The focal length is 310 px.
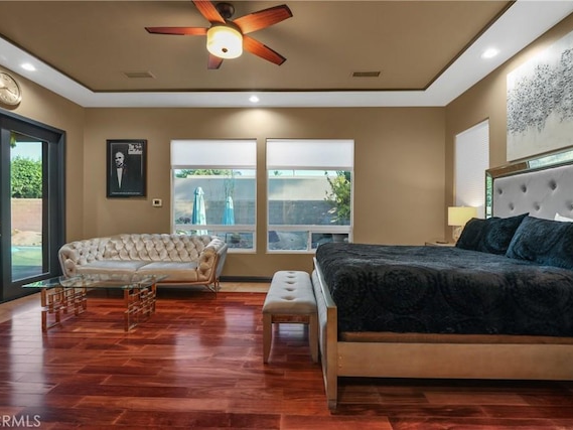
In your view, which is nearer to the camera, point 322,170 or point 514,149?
point 514,149

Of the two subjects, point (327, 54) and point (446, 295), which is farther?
point (327, 54)

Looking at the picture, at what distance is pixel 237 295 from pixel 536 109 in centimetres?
399

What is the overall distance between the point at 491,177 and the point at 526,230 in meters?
1.48

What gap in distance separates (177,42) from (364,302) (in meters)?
3.28

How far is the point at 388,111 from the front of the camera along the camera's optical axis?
16.7 ft

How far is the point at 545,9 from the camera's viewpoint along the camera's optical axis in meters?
2.66

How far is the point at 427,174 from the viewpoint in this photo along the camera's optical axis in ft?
16.7

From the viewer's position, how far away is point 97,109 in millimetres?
5272

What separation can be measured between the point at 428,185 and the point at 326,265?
136 inches

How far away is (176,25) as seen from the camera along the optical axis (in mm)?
3154

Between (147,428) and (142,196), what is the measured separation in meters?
4.27

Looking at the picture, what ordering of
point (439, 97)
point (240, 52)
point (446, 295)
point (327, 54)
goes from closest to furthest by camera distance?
point (446, 295) < point (240, 52) < point (327, 54) < point (439, 97)

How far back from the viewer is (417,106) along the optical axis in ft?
16.6

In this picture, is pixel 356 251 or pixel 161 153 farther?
pixel 161 153

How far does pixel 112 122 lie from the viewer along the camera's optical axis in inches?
207

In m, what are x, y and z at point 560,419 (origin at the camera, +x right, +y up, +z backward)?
(1.49, -1.11, -1.69)

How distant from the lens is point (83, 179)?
17.3 ft

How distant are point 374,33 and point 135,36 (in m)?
2.47

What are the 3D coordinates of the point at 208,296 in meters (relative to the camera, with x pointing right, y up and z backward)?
(-1.05, -1.11, -4.25)

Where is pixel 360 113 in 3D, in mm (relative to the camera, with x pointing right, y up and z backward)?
(1208, 1670, -5119)

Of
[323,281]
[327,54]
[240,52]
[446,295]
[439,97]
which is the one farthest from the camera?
[439,97]

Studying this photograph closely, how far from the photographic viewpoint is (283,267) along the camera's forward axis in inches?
204
